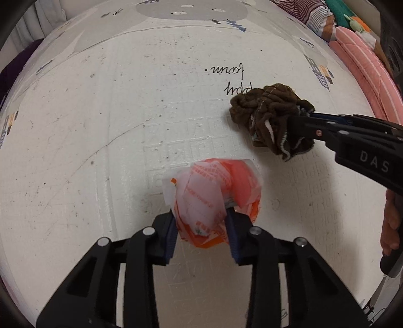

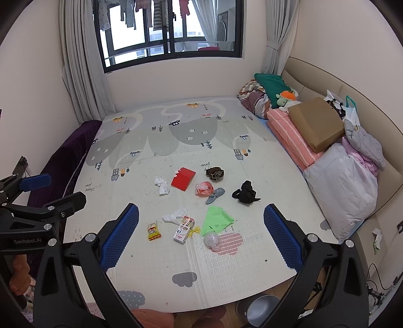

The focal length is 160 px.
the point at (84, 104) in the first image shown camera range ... 0.16m.
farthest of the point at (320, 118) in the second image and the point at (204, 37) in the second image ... The point at (204, 37) in the second image.
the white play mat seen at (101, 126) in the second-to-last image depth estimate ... 0.16m.
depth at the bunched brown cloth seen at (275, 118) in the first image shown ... 0.13m.
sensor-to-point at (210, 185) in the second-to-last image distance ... 0.09m.
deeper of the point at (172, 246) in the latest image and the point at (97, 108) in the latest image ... The point at (97, 108) in the latest image.
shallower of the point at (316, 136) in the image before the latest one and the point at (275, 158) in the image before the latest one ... The point at (316, 136) in the image before the latest one.
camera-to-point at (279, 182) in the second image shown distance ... 0.86m.
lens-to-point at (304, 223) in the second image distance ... 0.66m.
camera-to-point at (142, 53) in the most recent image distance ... 1.28m.
